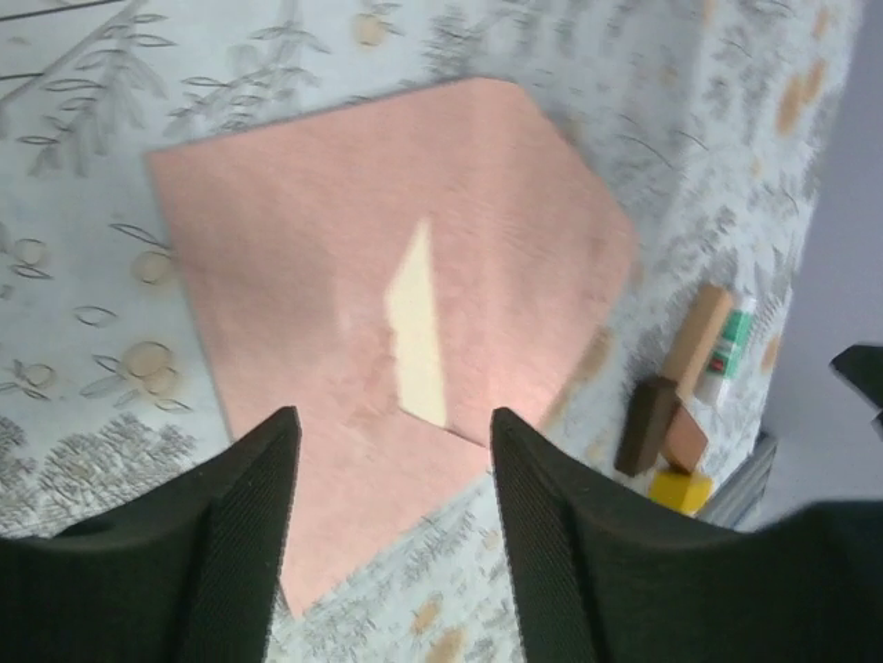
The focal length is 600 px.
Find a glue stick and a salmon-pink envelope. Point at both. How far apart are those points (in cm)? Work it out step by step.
Glue stick: pixel (722, 366), depth ≈ 41.7 cm
Salmon-pink envelope: pixel (404, 241), depth ≈ 19.6 cm
Gap across the image ≈ 23.0 cm
Depth gap = 41.7 − 19.6 = 22.1 cm
Total distance = √(gap across the image² + depth gap²) = √(23.0² + 22.1²) = 31.9 cm
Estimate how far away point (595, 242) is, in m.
0.26
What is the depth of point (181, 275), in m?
0.15
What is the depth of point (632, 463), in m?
0.37
